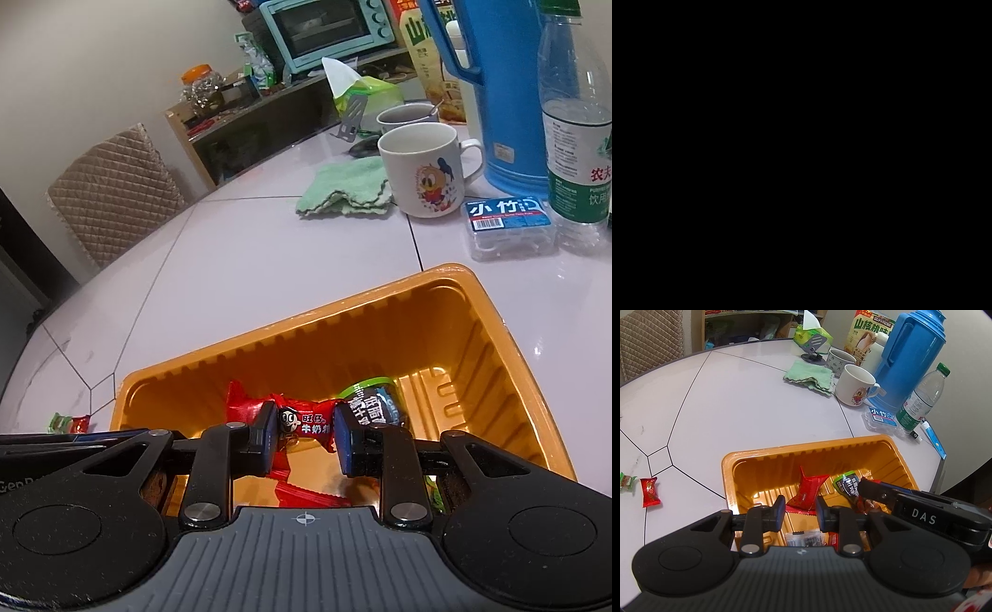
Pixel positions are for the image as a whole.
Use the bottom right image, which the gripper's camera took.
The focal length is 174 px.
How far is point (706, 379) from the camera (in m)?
0.35
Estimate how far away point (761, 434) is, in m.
0.30
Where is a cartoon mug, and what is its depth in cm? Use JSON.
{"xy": [855, 386], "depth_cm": 35.8}
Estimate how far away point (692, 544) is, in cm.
5.4
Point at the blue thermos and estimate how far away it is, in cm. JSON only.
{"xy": [911, 357], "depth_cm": 30.9}
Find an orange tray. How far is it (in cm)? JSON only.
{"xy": [806, 447], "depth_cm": 22.1}
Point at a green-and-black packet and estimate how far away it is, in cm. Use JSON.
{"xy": [846, 484], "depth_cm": 26.5}
